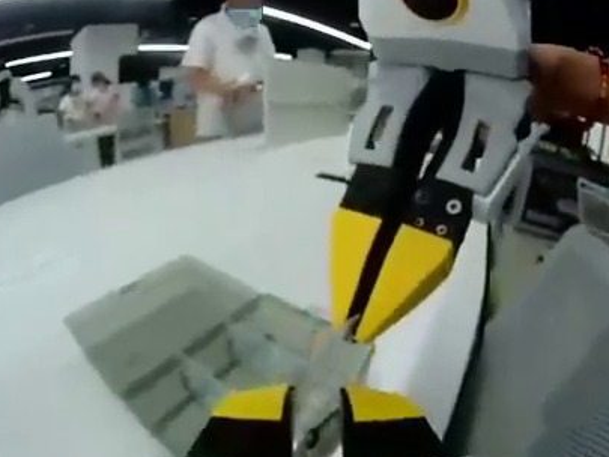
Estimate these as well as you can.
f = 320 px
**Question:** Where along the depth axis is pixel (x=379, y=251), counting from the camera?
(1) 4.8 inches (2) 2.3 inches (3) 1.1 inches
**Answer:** (1) 4.8 inches

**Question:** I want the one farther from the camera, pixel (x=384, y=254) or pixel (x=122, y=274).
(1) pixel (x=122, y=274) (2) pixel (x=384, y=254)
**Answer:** (1) pixel (x=122, y=274)

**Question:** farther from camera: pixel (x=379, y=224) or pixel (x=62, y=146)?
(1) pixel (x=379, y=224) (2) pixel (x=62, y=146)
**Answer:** (2) pixel (x=62, y=146)

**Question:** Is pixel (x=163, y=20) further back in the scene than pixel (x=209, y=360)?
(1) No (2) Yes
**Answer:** (2) Yes

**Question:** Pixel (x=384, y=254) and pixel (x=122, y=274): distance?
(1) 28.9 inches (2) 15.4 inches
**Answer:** (2) 15.4 inches

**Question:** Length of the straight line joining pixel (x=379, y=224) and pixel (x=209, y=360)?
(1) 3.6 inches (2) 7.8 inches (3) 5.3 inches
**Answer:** (2) 7.8 inches

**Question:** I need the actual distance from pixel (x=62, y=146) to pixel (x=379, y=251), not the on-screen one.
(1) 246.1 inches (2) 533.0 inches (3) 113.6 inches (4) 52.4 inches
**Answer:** (4) 52.4 inches

